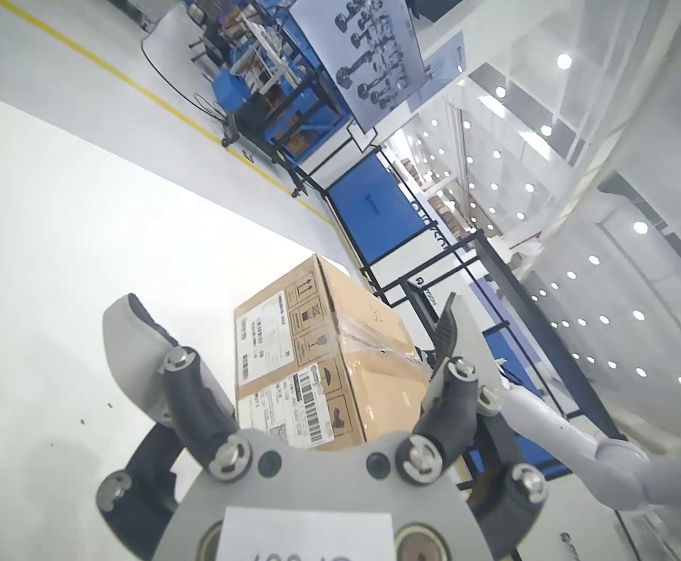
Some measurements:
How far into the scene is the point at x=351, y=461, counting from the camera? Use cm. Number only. 5.5
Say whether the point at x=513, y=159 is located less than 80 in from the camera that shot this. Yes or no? No.
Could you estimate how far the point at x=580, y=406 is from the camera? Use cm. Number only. 90.4
